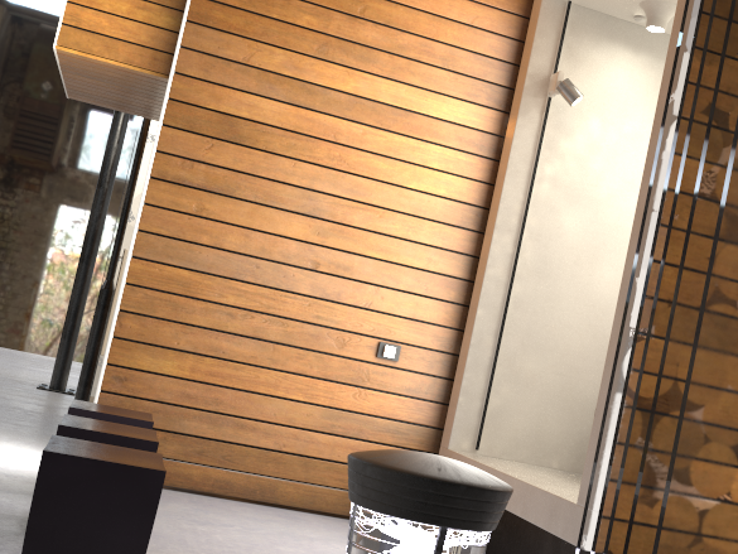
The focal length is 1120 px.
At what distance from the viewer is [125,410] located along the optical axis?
5.07m

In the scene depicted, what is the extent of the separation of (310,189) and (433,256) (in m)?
0.73

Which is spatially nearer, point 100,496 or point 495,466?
point 100,496

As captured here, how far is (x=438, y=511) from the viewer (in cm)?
165

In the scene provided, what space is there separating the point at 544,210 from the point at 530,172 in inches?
8.4

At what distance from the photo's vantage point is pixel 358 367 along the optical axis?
582 centimetres

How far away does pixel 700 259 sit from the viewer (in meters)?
1.44

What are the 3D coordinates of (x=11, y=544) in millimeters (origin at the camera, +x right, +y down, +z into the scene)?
(-1159, 875, 3756)

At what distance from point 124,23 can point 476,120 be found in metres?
2.26

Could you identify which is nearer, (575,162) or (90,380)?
(575,162)

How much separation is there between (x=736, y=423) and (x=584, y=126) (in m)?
4.73

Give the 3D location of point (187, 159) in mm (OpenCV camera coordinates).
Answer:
(-897, -583, 5697)

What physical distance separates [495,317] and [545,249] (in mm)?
457

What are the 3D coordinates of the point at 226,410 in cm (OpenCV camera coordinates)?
(-71, 67, 568)

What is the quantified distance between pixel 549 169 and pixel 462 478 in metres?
4.38

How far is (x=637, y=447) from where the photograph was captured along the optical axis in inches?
58.0

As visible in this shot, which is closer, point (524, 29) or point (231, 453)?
point (231, 453)

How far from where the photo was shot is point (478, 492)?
1665mm

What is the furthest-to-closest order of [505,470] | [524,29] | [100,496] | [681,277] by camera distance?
1. [524,29]
2. [505,470]
3. [100,496]
4. [681,277]

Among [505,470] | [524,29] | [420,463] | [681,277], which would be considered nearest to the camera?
[681,277]

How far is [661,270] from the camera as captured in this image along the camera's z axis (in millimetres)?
1493

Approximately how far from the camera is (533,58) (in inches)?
232

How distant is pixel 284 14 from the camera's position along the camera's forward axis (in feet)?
19.0
